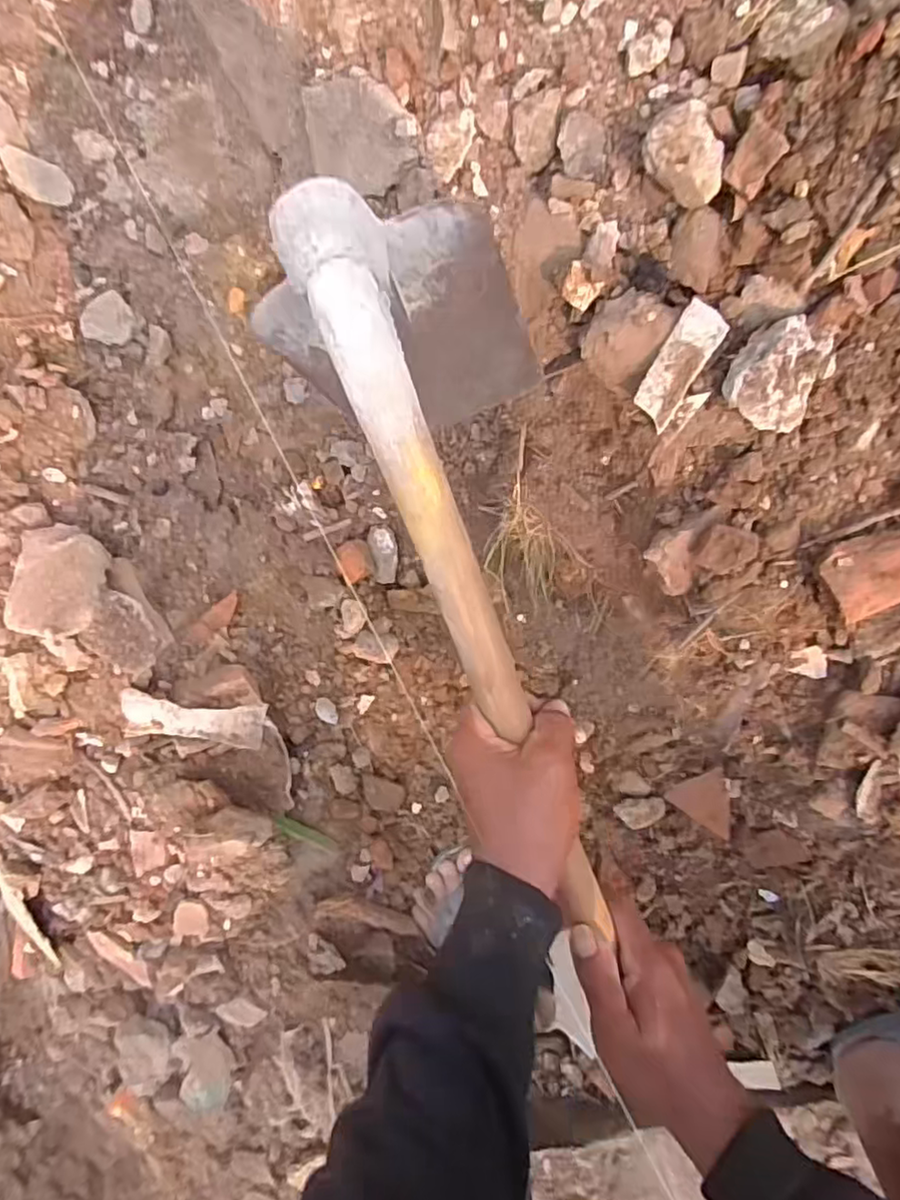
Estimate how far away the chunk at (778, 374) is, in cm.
54.2
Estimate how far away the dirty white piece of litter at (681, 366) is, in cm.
55.7
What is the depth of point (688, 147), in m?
0.498
